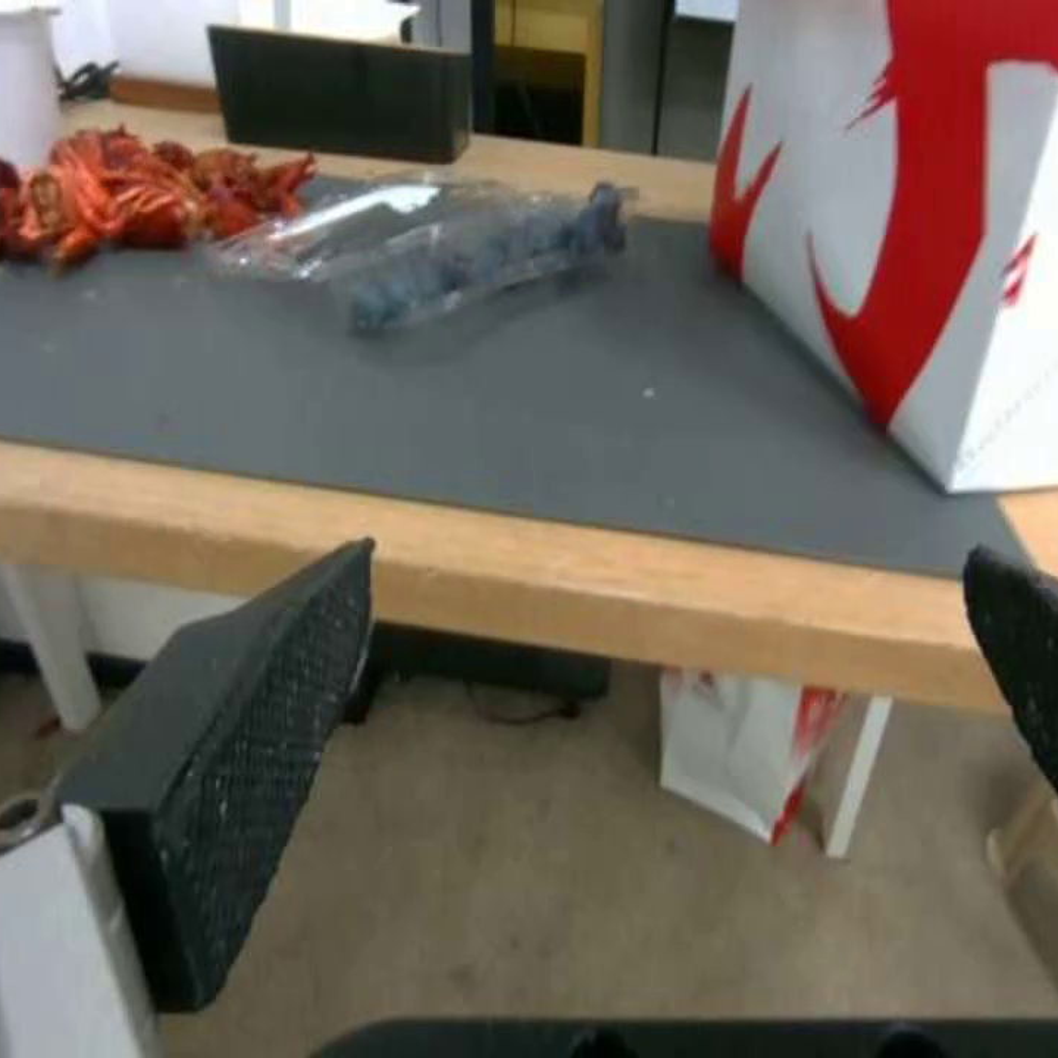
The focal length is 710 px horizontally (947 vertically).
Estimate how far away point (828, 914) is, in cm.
110.8
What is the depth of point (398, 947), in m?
1.03
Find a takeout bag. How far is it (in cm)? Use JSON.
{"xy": [744, 736], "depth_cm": 111.8}
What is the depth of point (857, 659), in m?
0.26
